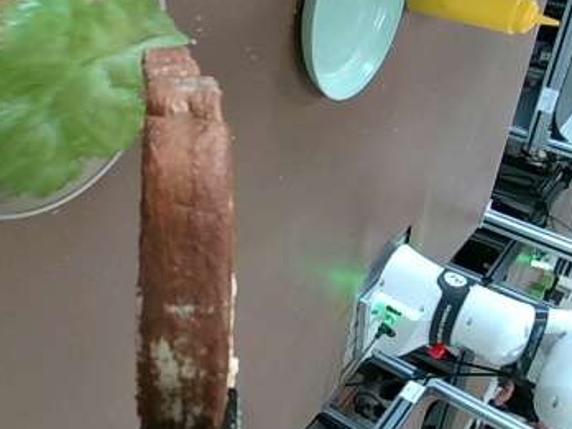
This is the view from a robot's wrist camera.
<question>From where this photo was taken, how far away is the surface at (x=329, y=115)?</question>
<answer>Approximately 76.0 centimeters</answer>
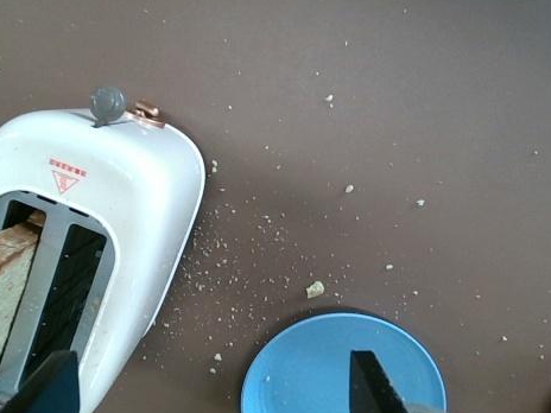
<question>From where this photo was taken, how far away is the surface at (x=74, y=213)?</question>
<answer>Approximately 28.2 centimeters</answer>
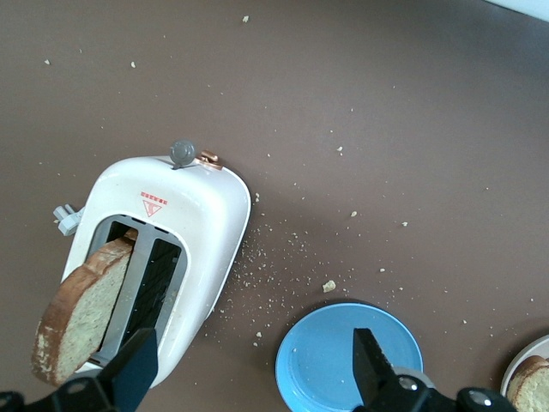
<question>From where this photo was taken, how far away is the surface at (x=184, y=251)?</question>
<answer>Approximately 29.2 centimeters</answer>
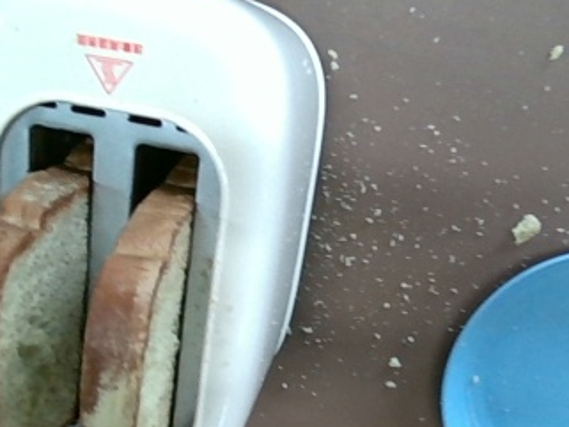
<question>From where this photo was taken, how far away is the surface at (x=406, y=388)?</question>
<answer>Approximately 45.2 centimeters</answer>
